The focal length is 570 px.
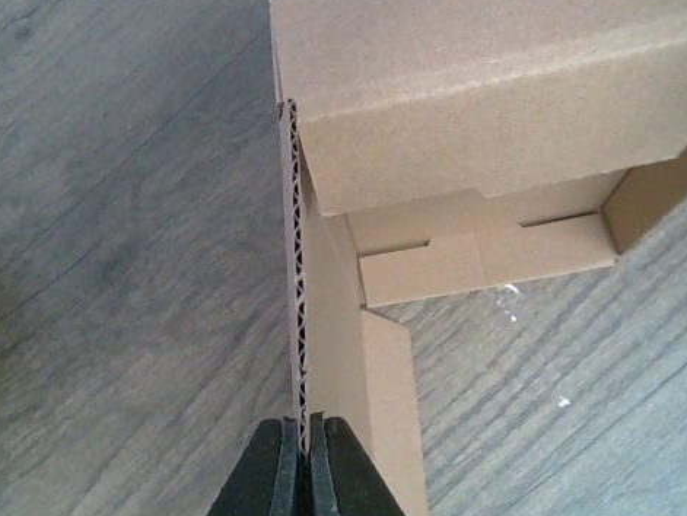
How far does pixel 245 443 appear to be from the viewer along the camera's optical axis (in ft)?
1.02

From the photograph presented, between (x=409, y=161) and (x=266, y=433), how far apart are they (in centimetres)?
7.1

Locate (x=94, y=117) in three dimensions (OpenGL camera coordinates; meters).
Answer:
(-0.165, 0.093, -0.363)

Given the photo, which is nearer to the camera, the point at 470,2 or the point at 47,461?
the point at 470,2

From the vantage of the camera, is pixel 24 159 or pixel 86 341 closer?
pixel 86 341

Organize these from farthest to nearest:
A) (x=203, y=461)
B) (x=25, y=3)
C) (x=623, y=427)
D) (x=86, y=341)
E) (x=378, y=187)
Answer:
(x=25, y=3) → (x=86, y=341) → (x=203, y=461) → (x=623, y=427) → (x=378, y=187)

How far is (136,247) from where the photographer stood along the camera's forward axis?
1.119ft

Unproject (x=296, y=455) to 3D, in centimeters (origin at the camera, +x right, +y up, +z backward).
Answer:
(-0.7, -2.7, -7.9)

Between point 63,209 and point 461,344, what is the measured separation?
0.844 ft

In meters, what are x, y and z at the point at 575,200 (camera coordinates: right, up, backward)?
(0.106, 0.027, -0.270)

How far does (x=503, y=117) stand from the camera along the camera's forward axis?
0.12 m

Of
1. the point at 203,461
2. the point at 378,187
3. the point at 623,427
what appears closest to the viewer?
the point at 378,187

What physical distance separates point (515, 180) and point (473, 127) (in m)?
0.02

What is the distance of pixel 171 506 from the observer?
308mm

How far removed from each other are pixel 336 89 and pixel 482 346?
0.710ft

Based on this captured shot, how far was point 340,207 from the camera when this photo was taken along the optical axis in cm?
14.0

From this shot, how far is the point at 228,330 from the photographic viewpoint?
1.061 feet

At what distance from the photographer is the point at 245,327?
32.3 cm

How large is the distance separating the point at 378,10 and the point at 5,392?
329mm

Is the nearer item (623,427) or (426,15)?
(426,15)

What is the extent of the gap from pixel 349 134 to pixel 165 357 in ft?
0.80

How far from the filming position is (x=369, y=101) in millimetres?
116

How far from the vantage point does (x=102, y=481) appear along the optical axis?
1.033ft
